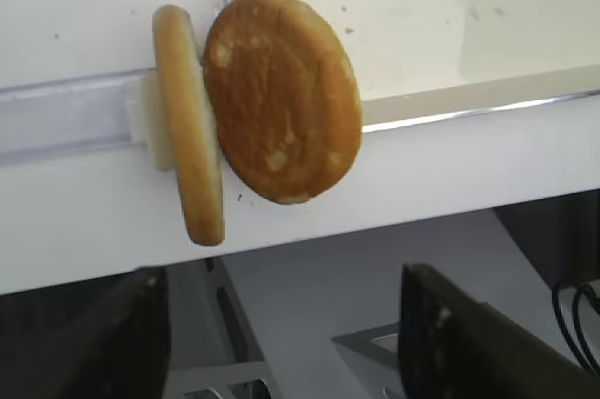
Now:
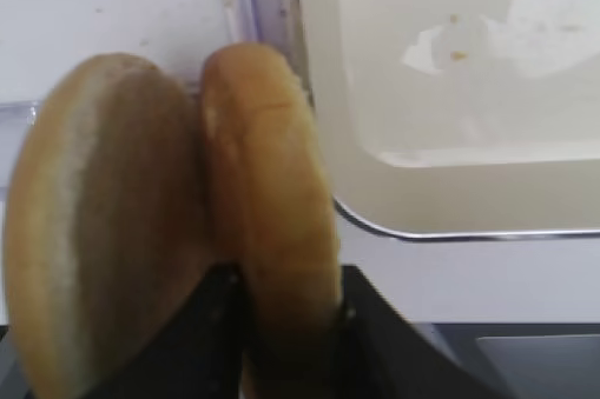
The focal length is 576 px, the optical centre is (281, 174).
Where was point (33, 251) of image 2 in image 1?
[185, 60]
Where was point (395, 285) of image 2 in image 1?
[326, 201]
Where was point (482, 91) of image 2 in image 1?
[364, 53]
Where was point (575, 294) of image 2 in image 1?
[435, 192]
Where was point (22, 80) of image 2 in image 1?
[73, 62]
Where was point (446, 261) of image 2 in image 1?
[356, 177]
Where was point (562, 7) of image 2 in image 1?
[397, 3]
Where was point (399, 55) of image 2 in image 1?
hidden
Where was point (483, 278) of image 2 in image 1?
[380, 187]
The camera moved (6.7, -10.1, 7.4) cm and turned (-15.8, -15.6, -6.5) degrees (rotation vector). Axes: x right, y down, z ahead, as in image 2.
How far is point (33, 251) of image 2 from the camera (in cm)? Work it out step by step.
Match in image 1: (185, 60)
Lens distortion: small
Corrected for the turn = (185, 60) rotated by (15.8, 15.6, 6.5) degrees = (367, -121)
Shift in y = -121 - 251 = -372 px
Pixels from centre = -121 - 174 = -295 px
Depth = (focal length · move down - pixels from centre · move ahead) / shift = (576 · (-10.1) - (-295) · 7.4) / (-372) = (-5817.6 - (-2183)) / (-372) = -3634.6 / (-372) = 9.8 cm
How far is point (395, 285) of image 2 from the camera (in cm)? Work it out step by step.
Match in image 1: (326, 201)
Lens distortion: small
Corrected for the turn = (326, 201) rotated by (15.8, 15.6, 6.5) degrees = (501, 51)
Shift in y = 51 - 285 = -234 px
Pixels from centre = 51 - 174 = -123 px
Depth = (focal length · move down - pixels from centre · move ahead) / shift = (576 · (-10.1) - (-123) · 7.4) / (-234) = (-5817.6 - (-910.2)) / (-234) = -4907.4 / (-234) = 21.0 cm
